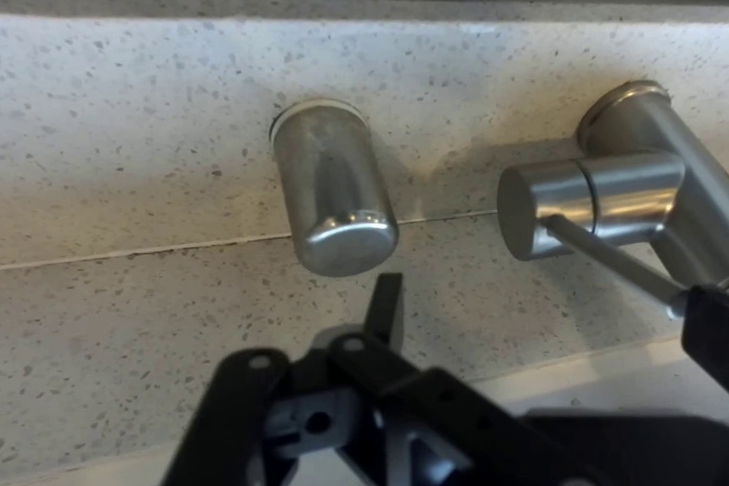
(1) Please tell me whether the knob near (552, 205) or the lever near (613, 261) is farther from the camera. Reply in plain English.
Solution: Of the knob near (552, 205) and the lever near (613, 261), the camera is farther from the knob.
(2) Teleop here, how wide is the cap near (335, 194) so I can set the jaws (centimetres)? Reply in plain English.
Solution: Measured across, the cap near (335, 194) comes to 4.1 centimetres.
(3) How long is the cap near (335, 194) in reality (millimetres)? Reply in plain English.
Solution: Physically, the cap near (335, 194) is about 78 millimetres in length.
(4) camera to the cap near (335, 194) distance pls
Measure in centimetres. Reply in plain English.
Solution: The range from the camera to the cap near (335, 194) is 20.6 centimetres.
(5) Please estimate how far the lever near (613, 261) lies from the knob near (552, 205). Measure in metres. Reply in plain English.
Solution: The actual distance between the lever near (613, 261) and the knob near (552, 205) is close to 0.048 metres.
